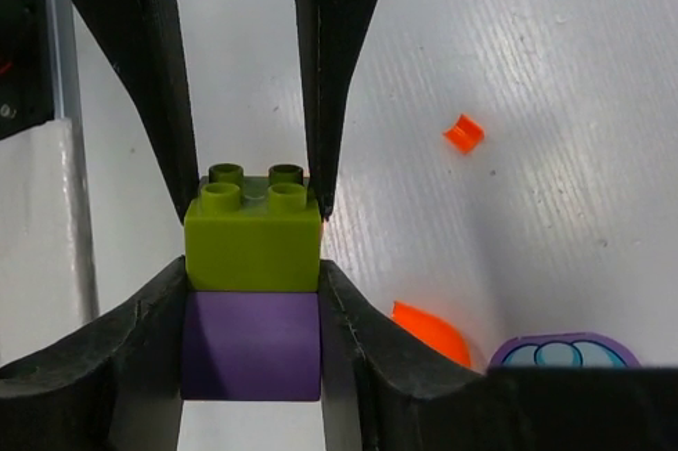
From the orange clip located at column 426, row 324, in which camera directions and by how much does the green brick located at column 252, row 226 lie? Left/right, up/down, forward/back please. Measure in mm.
left 84 mm, up 58 mm, back 158 mm
Moving the orange clip so it sits at the purple brick located at column 252, row 345: farther from the camera, or closer to the camera?
closer
Getting the purple brick located at column 252, row 345 to the orange clip means moving it which way on screen, right or left?
right
The gripper's maximum opening is 60 mm. Is the green brick located at column 252, row 226 too wide to go between the fingers? (Y/N)
N
The purple brick located at column 252, row 345 stays where it is. Does the green brick located at column 252, row 226 need to move up or down in the image to get there?
down
